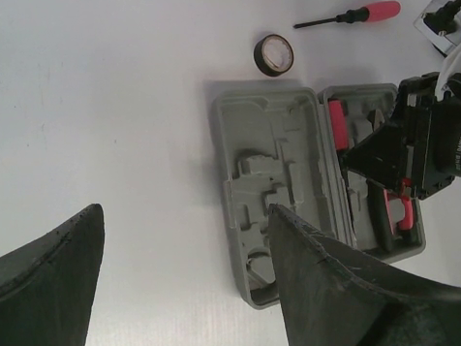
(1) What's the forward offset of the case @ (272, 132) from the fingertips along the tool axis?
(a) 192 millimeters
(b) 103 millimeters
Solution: a
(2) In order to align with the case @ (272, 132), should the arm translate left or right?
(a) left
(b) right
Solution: b
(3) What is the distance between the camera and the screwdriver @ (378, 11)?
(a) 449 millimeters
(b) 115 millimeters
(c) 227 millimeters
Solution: a
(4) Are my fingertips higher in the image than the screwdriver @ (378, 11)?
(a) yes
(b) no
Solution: b
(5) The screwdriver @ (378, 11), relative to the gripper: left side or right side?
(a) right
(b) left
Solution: a
